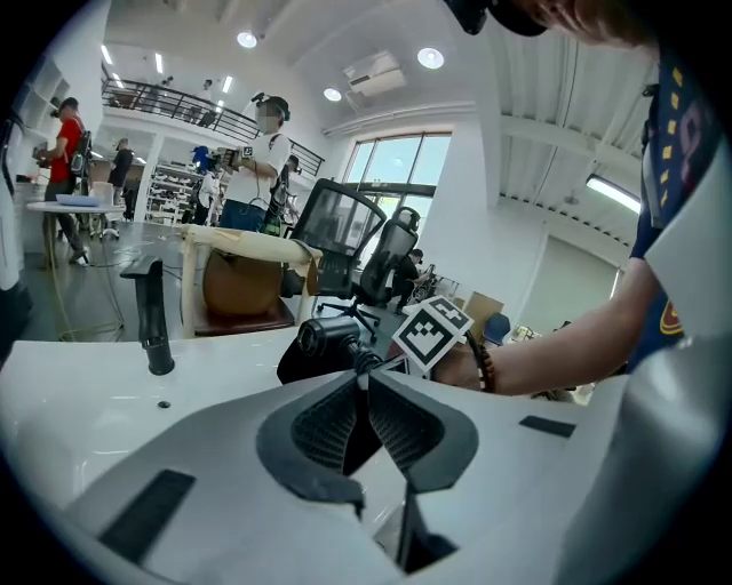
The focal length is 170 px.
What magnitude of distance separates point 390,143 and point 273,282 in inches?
236.28

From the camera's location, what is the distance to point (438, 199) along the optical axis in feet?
10.981

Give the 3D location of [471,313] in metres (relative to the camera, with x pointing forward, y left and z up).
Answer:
(2.992, -2.100, -0.492)

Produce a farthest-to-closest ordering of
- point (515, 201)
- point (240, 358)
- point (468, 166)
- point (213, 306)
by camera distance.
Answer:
point (468, 166) > point (515, 201) > point (213, 306) > point (240, 358)

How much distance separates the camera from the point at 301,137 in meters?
4.444

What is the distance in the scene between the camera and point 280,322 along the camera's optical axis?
1.827 ft

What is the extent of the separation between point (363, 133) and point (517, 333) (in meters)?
6.861

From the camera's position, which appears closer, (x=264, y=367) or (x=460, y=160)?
(x=264, y=367)

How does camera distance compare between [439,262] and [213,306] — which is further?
[439,262]

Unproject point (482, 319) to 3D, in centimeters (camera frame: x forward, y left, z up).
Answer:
(287.0, -225.9, -59.3)

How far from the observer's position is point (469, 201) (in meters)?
2.978

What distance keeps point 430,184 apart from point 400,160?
1310 mm

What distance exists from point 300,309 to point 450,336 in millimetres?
498

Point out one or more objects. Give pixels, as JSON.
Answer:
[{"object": "dryer", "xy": [325, 337]}]

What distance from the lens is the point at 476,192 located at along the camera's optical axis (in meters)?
2.880

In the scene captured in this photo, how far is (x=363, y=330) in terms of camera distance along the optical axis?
1715mm

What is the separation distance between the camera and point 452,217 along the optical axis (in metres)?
3.203

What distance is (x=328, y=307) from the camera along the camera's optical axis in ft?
6.242
